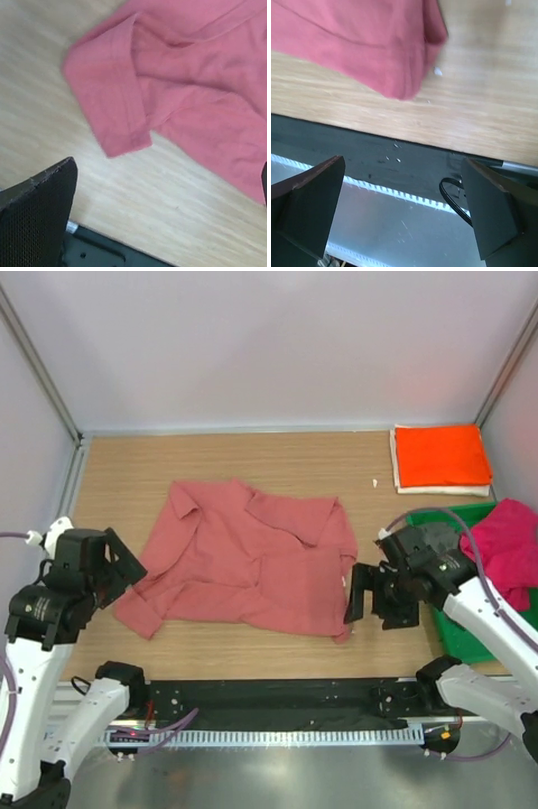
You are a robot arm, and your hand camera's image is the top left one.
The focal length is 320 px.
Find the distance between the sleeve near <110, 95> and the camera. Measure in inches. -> 13.6in
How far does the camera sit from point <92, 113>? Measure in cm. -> 34.8cm
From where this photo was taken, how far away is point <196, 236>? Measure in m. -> 0.392m
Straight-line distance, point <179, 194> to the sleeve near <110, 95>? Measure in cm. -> 14.3cm
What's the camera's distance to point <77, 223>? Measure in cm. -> 37.0cm
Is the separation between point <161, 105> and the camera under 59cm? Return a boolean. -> True
